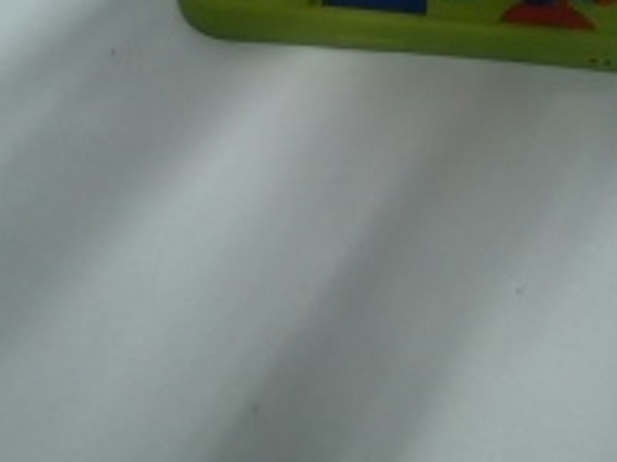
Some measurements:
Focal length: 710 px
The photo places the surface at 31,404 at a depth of 15.8 centimeters.
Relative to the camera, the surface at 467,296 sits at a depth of 18.2 centimeters.
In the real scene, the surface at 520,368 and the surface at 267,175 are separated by 7.9 centimeters, point to point.
